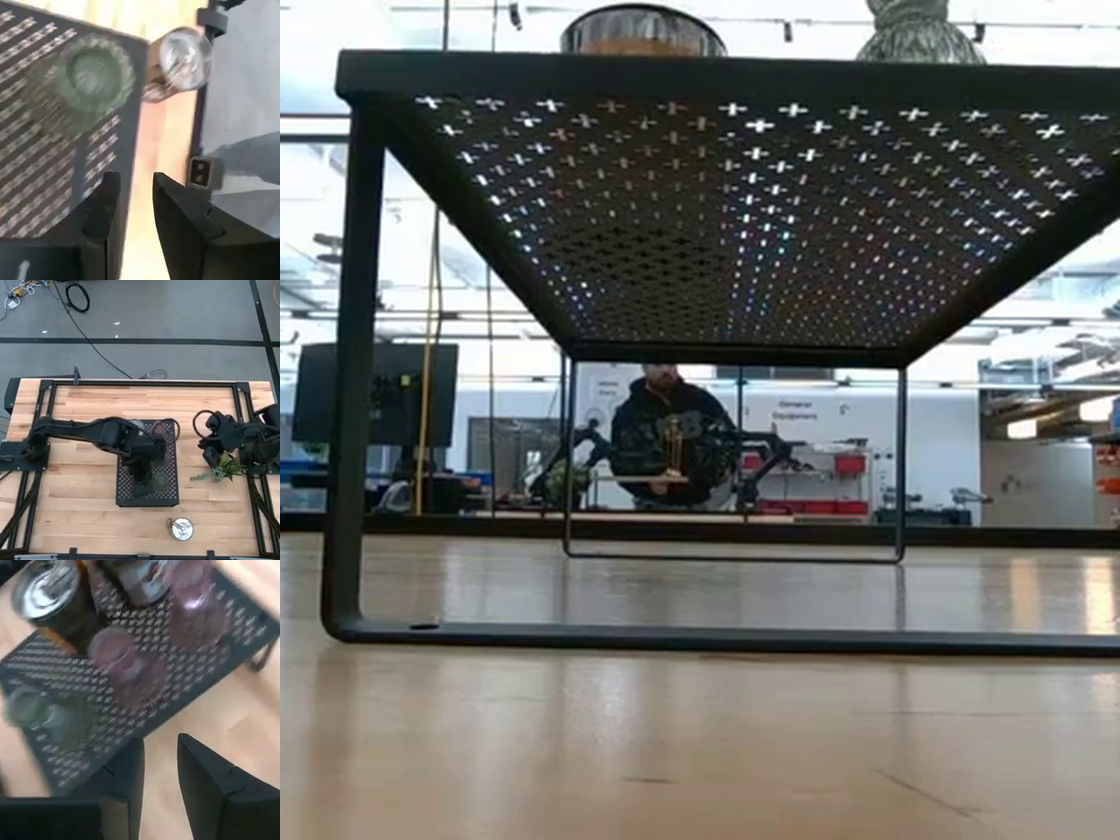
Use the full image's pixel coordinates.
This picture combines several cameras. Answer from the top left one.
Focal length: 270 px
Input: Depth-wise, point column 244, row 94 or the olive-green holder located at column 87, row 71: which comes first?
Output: the olive-green holder located at column 87, row 71
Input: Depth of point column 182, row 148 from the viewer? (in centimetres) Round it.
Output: ~44 centimetres
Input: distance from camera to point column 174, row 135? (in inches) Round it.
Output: ~17 inches
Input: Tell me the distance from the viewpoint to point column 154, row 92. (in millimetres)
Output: ~352 millimetres
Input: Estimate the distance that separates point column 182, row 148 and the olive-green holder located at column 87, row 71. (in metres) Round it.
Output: ~0.32 metres
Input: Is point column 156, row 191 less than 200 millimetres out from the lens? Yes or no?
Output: yes
